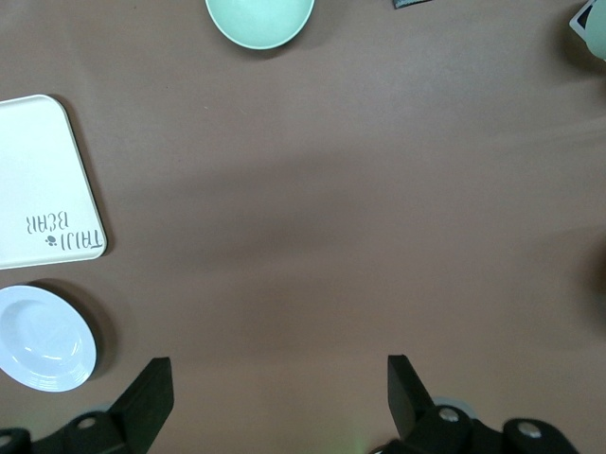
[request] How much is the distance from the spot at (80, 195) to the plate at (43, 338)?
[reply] Looks like 12 in.
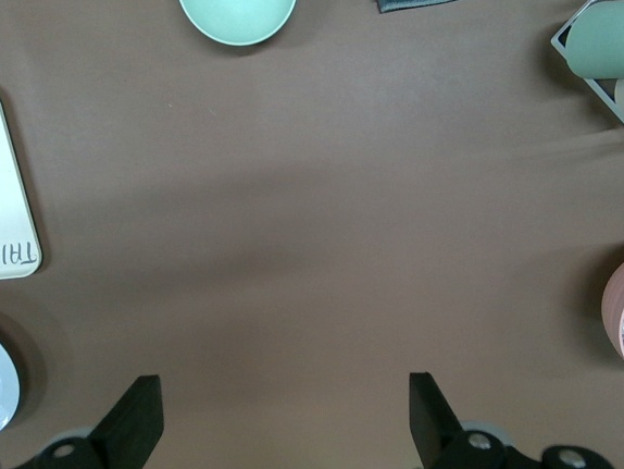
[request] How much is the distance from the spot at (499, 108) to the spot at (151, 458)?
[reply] Looks like 29 in.
